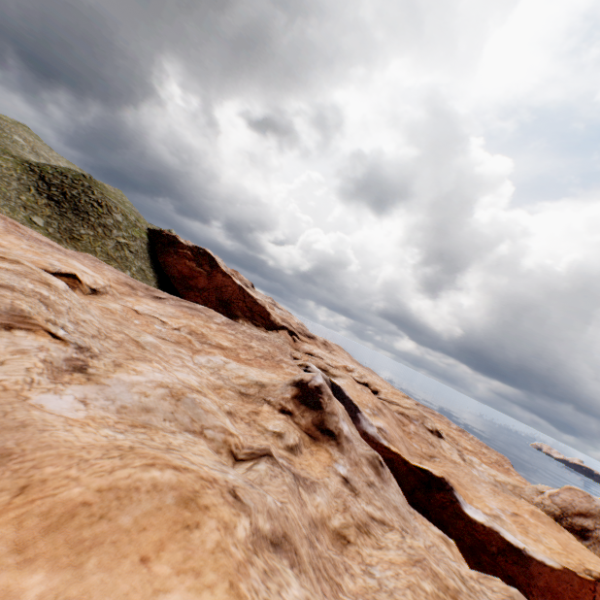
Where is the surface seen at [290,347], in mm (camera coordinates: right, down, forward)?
(-1471, 7479, 48686)

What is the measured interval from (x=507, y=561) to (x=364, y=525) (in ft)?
48.4

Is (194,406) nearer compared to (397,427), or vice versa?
(194,406)

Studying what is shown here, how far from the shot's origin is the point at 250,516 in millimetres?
7205

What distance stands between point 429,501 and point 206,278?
3769cm

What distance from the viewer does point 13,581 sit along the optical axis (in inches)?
168

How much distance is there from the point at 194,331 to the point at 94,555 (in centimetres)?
2217

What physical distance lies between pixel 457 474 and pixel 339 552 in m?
23.9

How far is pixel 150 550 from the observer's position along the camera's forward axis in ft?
17.5

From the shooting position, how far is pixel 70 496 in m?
5.64

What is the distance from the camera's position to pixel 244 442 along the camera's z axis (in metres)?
12.9

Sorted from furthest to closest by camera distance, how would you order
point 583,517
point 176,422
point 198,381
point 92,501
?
point 583,517
point 198,381
point 176,422
point 92,501

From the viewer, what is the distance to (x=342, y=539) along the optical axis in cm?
1163

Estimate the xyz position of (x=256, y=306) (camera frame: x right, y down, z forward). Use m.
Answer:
(-6.82, 1.08, 48.81)

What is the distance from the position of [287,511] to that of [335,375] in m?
23.4

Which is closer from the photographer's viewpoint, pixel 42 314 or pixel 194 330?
pixel 42 314

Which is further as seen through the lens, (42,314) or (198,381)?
(198,381)

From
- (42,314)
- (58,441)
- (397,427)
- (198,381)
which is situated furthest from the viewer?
(397,427)

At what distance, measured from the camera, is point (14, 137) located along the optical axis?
58.0 metres

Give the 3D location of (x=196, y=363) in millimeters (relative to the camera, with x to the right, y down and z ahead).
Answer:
(-7004, 4341, 20956)

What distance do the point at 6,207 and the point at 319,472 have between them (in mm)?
37708

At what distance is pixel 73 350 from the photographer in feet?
38.0

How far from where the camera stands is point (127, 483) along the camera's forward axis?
6.36 metres
